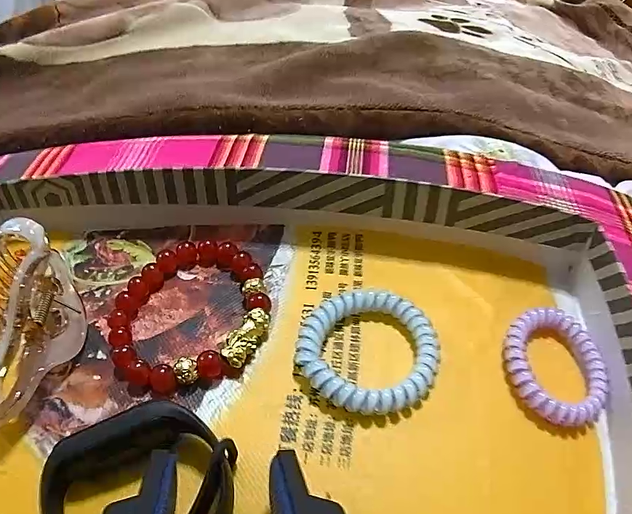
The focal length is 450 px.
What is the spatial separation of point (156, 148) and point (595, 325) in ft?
0.906

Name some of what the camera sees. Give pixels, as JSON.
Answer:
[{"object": "purple coil tie", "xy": [555, 368]}, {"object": "black band", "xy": [113, 448]}, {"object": "red bead bracelet", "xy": [193, 317]}, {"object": "blue coil tie", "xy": [367, 349]}]

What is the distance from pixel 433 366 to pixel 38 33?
833 millimetres

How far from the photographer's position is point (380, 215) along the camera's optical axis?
0.206 metres

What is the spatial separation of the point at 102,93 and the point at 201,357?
1.394 ft

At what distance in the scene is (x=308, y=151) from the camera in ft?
0.902

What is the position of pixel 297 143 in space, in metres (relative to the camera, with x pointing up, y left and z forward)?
(0.073, 0.009, 0.282)

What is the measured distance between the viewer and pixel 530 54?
2.154ft

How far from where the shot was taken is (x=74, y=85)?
481 millimetres

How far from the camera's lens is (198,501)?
4.25 inches

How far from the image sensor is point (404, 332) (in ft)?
0.571

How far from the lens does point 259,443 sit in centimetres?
13.8

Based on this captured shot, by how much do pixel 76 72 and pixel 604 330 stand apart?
2.051ft

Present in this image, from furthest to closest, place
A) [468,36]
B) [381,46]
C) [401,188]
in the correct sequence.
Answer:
[468,36]
[381,46]
[401,188]

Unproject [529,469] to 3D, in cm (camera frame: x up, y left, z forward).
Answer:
(-6.9, -8.1, 13.6)

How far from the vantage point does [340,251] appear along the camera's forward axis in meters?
0.208

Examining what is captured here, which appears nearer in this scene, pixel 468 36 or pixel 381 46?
pixel 381 46

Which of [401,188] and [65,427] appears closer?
[65,427]
